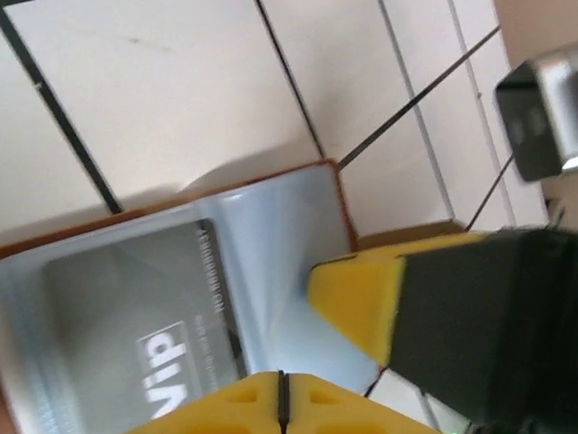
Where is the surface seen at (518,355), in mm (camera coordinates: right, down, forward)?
(66, 40, 131)

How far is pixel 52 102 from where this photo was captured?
0.13 metres

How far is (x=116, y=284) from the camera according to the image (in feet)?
0.41

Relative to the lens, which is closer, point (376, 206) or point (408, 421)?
point (408, 421)

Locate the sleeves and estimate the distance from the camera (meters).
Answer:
[268,244], 0.172 meters

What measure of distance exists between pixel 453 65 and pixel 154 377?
29.4cm

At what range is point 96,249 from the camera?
0.12 metres

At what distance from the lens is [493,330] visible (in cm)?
13.3

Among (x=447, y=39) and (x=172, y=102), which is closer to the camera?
(x=172, y=102)

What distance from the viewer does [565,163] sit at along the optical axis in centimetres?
14.9

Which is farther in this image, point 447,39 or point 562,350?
point 447,39

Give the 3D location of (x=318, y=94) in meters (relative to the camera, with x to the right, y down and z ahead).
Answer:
(0.013, -0.056, 0.213)

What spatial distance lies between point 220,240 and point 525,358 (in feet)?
0.33

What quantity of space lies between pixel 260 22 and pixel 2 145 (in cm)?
11.4

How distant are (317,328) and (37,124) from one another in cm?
12.4

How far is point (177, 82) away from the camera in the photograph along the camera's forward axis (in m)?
0.16

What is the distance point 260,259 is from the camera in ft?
0.55

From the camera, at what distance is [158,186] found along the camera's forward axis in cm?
14.8
